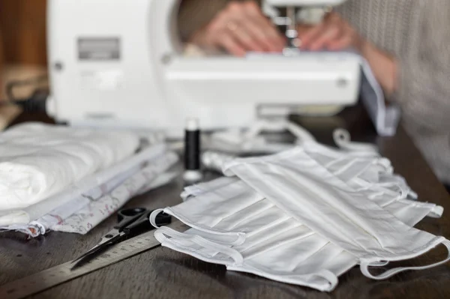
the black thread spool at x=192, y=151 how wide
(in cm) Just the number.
1.6
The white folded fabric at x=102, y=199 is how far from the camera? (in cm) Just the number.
85.4
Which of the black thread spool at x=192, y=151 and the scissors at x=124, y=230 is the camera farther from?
black thread spool
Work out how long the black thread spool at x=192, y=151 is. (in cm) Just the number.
6.5
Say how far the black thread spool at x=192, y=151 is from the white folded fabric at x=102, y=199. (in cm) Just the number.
13.5
